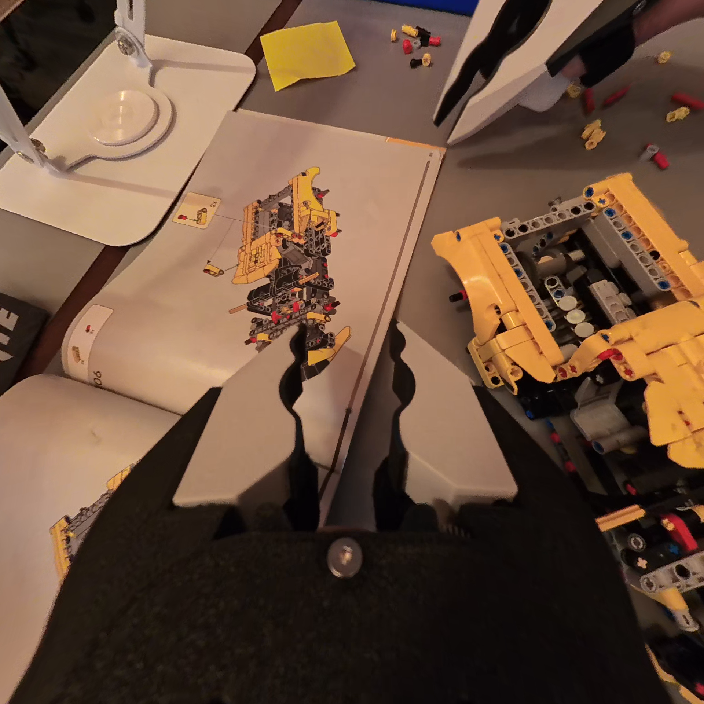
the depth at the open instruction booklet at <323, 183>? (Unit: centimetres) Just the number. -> 23.6
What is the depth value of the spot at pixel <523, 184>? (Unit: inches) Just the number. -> 8.9
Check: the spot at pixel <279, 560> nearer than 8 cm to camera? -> yes
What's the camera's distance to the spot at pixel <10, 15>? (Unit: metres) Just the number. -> 1.420
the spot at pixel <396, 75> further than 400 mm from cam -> no
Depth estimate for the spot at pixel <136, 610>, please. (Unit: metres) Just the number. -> 0.044
